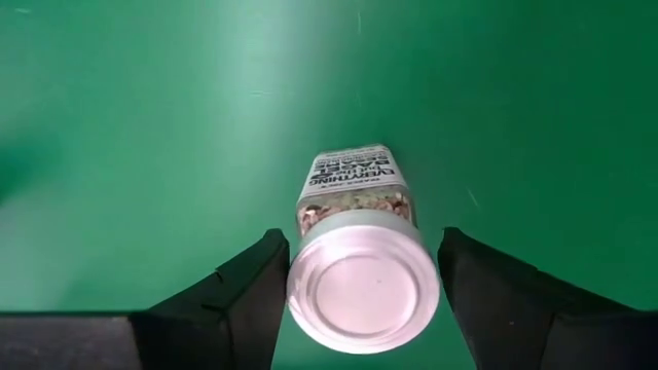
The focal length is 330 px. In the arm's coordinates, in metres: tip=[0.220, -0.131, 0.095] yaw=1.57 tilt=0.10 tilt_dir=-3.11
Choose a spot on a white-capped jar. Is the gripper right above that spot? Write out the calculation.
White-capped jar: at (359, 256)
Spot straight below the gripper: (363, 246)
Error right in the picture ≈ -0.003 m
Error up in the picture ≈ 0.005 m (measured parallel to the ground, though from here the point appears below the landing spot)
Picture right, in the arm's axes = (cos(yaw), sin(yaw)) = (cos(1.57), sin(1.57)) = (0.001, 1.000)
Picture up, in the arm's axes = (-sin(yaw), cos(yaw)) = (-1.000, 0.001)
Move = error right × picture right + error up × picture up = -0.003 × (0.001, 1.000) + 0.005 × (-1.000, 0.001) = (-0.005, -0.003) m
Goal = tip + move = (0.220, -0.131) + (-0.005, -0.003) = (0.215, -0.134) m
Distance to move = √((-0.005)² + (-0.003)²) = 0.006 m
Lined up (within 0.02 m)? 0.006 < 0.02, so yes
